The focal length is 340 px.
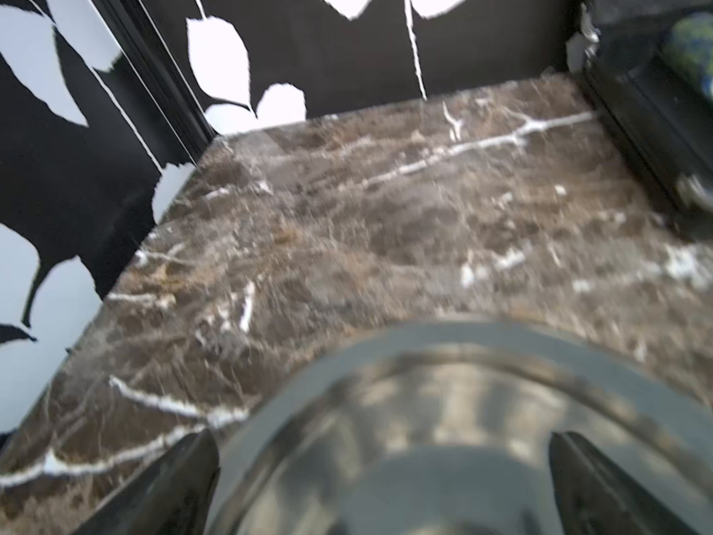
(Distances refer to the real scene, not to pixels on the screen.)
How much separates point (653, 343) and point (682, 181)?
3.42 inches

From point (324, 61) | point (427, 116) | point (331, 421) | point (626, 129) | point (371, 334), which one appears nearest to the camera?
point (331, 421)

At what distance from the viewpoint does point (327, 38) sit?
364 millimetres

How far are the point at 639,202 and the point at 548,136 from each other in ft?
0.300

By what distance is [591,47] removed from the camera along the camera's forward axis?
0.903ft

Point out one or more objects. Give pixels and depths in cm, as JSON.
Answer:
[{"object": "pot lid", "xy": [457, 405], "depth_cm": 16.3}]

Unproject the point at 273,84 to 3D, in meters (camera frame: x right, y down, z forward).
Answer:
(-0.096, -0.203, 0.407)

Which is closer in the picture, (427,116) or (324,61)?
(427,116)

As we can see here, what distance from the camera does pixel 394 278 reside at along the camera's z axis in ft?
0.732

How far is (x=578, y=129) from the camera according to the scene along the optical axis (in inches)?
10.41

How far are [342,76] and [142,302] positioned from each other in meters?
0.293

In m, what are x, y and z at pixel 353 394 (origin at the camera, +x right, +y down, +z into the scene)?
(-0.001, 0.060, 0.180)

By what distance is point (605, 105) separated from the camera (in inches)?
10.00

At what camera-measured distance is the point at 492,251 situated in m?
0.214

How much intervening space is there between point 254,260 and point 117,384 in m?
0.110

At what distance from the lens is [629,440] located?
0.136 metres

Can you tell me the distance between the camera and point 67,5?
327 mm

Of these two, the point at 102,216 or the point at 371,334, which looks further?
the point at 102,216
